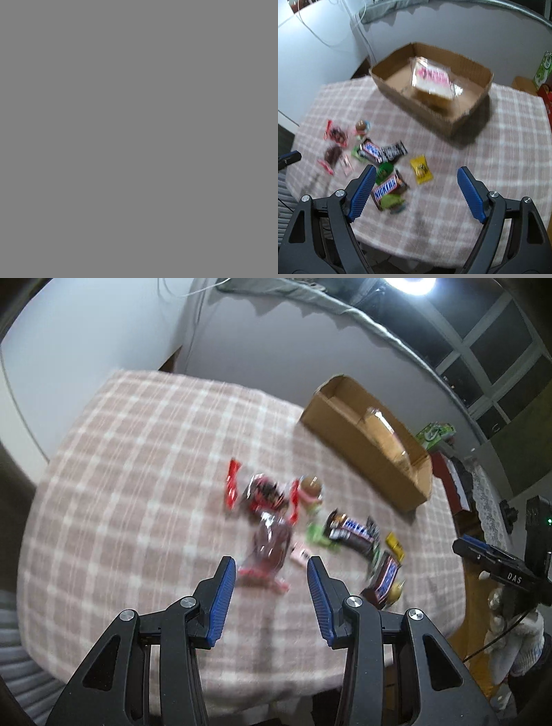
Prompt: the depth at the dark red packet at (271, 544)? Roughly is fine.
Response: 7 inches

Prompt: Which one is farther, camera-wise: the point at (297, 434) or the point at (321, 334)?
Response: The point at (321, 334)

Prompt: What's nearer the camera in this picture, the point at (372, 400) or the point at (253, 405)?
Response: The point at (253, 405)

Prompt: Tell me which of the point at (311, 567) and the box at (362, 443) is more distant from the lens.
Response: The box at (362, 443)

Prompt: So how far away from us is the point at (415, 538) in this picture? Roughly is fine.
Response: 13 inches

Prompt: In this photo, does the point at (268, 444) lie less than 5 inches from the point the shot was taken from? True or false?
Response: False

